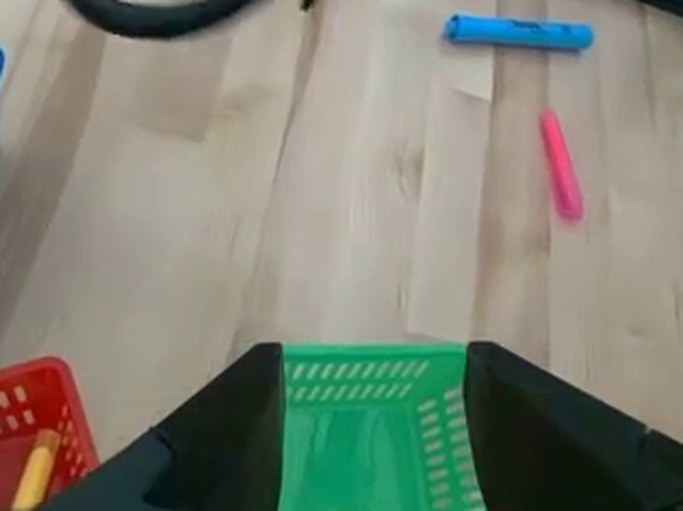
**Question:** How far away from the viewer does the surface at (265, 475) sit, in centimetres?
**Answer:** 8.4

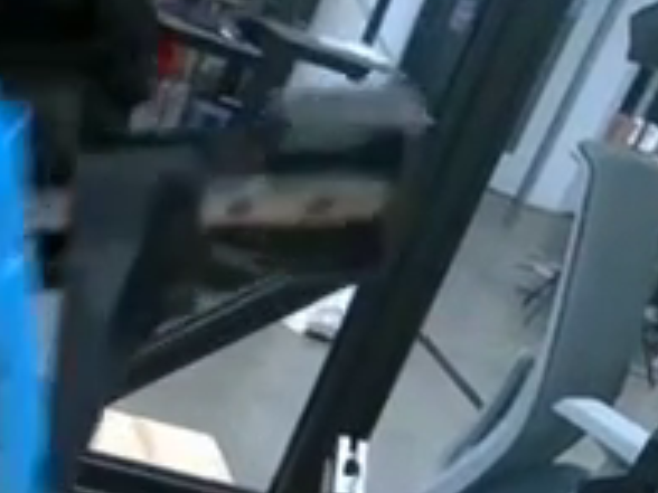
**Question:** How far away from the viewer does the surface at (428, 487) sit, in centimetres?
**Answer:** 185.5

